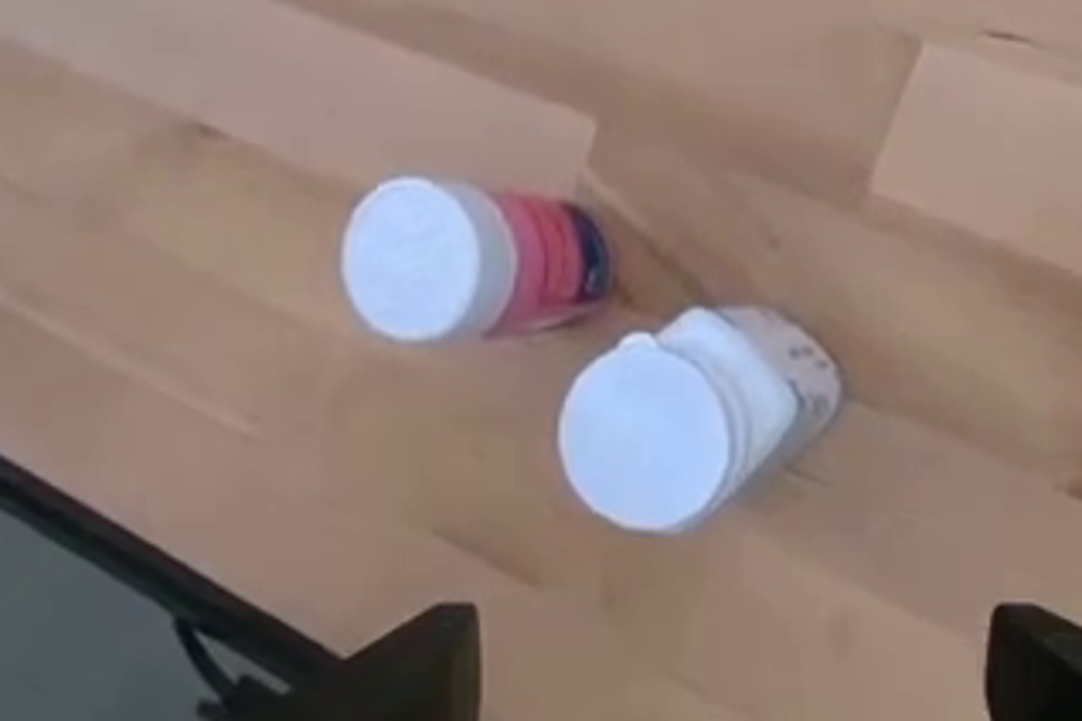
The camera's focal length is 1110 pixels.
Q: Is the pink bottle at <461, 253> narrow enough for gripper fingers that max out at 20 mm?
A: No.
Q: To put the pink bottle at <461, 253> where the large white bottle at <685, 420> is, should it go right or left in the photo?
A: Right.
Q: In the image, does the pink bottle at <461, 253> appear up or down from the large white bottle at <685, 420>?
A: Up.
